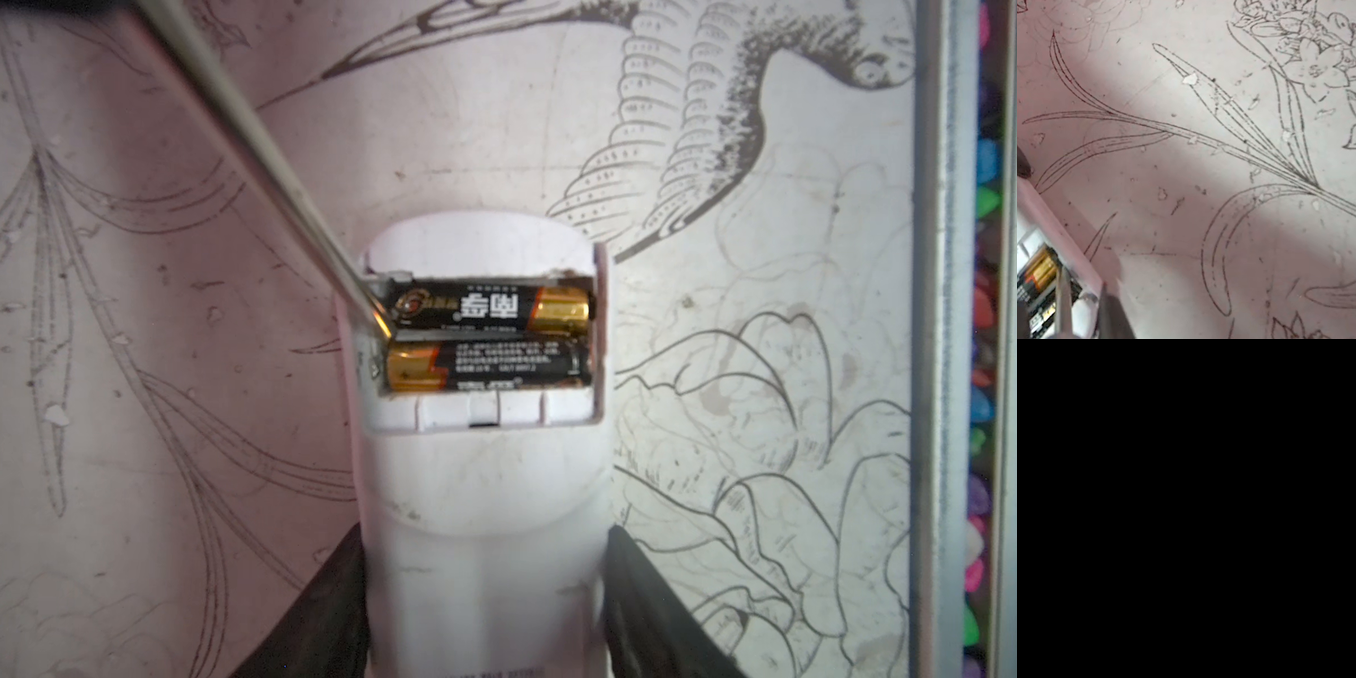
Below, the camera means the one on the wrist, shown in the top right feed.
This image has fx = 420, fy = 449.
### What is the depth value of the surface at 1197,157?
17 cm from the camera.

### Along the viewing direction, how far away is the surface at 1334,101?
Around 17 cm.

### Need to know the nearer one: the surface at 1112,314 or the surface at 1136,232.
Pretty sure it's the surface at 1112,314.

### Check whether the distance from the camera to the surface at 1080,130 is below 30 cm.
Yes

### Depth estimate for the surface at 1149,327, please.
17 cm.

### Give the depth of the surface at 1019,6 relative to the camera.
The surface at 1019,6 sits about 21 cm away.

